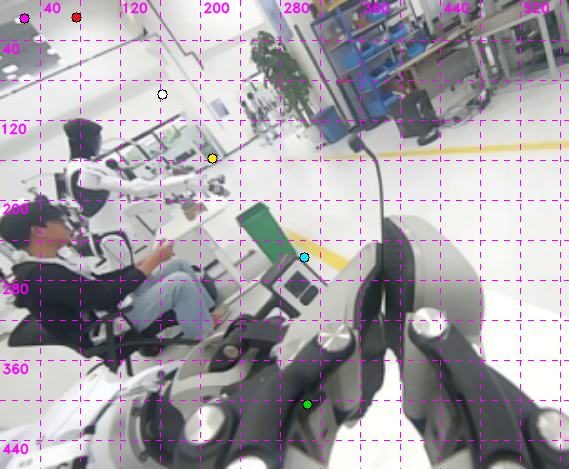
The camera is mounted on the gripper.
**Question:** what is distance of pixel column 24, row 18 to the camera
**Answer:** 5.98 m.

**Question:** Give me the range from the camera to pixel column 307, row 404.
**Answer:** 0.08 m.

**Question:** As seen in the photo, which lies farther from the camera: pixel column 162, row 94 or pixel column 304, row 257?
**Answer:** Pixel column 162, row 94.

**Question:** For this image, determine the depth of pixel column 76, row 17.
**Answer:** 6.14 m.

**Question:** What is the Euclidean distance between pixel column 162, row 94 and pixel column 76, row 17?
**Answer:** 1.36 m.

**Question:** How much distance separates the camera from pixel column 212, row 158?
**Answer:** 6.65 m.

